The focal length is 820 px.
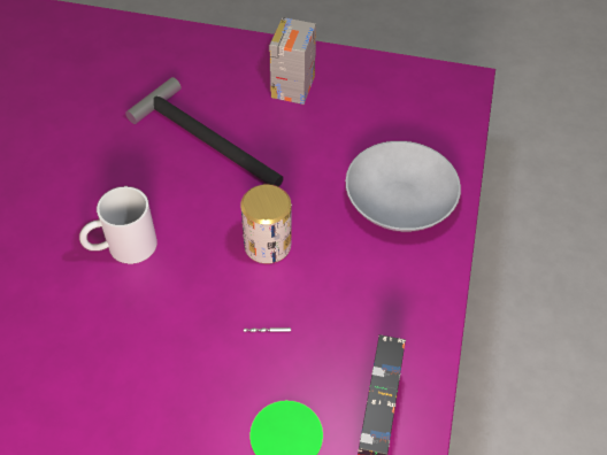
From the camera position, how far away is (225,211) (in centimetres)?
132.5

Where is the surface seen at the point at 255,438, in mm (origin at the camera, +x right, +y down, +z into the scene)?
(-64, 284, 1094)

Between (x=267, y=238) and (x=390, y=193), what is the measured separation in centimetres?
25.1

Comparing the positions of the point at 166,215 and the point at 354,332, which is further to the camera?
the point at 166,215

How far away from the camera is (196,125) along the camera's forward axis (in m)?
1.402

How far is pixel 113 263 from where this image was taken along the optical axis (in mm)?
1263

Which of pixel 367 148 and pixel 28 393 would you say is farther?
pixel 367 148

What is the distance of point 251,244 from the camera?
123.3 cm

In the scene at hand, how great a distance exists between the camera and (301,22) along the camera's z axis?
1.414 metres

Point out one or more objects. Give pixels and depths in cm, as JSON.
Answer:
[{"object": "bowl", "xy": [402, 185], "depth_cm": 135.7}, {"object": "coaster", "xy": [286, 436], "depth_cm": 109.7}, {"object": "box", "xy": [379, 407], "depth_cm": 103.0}, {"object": "can", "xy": [266, 223], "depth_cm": 117.9}]

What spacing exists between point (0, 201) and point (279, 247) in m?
0.473

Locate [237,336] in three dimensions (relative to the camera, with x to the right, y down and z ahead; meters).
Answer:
(-0.096, 0.158, 1.191)

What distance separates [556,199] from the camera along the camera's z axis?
7.129 feet

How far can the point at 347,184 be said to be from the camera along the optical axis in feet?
4.278

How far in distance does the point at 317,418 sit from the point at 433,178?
1.510 ft

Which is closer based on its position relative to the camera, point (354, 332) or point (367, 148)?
point (354, 332)

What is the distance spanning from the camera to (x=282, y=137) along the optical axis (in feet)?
4.668

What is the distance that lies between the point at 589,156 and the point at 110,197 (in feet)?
4.916
